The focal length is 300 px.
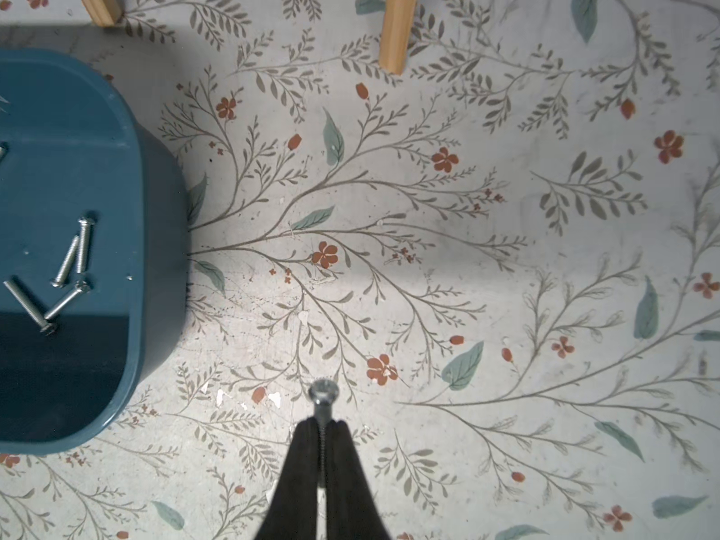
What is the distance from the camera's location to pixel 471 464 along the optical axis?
0.202 metres

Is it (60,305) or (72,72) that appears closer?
(72,72)

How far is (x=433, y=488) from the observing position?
201 mm

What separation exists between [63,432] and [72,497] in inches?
4.53

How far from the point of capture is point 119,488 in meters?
0.189

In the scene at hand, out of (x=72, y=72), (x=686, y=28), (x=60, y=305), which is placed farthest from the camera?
(x=686, y=28)

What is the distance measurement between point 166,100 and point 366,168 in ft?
0.456

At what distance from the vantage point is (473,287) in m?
0.198

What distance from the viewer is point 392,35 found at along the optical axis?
164mm

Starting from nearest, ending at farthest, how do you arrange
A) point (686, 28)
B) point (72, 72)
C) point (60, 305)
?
point (72, 72) → point (60, 305) → point (686, 28)

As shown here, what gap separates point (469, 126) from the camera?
0.195 metres

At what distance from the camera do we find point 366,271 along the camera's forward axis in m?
0.193

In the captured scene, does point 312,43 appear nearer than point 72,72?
No

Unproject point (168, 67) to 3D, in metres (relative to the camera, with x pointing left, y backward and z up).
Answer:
(0.126, -0.183, 0.124)

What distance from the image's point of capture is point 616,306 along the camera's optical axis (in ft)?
0.674

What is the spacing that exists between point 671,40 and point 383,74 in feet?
0.567

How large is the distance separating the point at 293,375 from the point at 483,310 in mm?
126

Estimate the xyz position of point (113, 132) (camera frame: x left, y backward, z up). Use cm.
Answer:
(15.4, -17.2, 8.0)

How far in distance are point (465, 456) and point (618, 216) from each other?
16.9 centimetres

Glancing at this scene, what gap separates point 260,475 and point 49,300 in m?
0.176

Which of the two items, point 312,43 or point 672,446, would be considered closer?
point 312,43

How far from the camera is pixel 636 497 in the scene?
20.9cm

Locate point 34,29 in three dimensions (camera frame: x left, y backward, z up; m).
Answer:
(0.221, -0.179, 0.153)
